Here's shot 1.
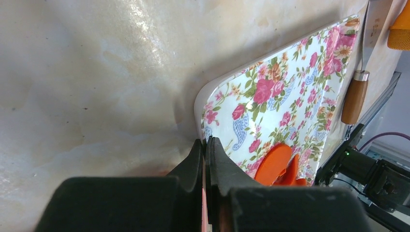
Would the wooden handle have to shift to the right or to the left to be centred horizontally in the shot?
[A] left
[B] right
[A] left
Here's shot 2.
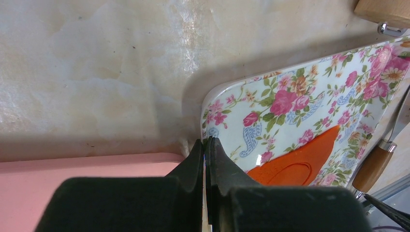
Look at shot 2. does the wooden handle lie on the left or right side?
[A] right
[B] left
[A] right
